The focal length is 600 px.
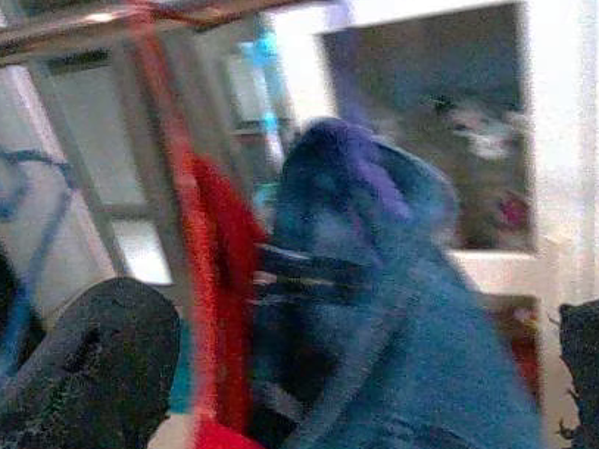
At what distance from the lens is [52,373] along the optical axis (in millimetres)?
70

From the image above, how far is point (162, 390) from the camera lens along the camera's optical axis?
0.289ft

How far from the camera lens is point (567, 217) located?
71.8cm

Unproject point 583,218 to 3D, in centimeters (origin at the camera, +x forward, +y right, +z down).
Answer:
(72.0, 35.0, -0.7)

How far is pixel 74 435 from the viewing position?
0.066 m

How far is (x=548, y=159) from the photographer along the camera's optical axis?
69.7 cm

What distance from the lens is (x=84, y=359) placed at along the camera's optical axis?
7.3 cm

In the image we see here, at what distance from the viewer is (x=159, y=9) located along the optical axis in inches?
10.17

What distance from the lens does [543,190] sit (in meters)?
0.718

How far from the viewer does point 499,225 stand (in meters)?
0.828
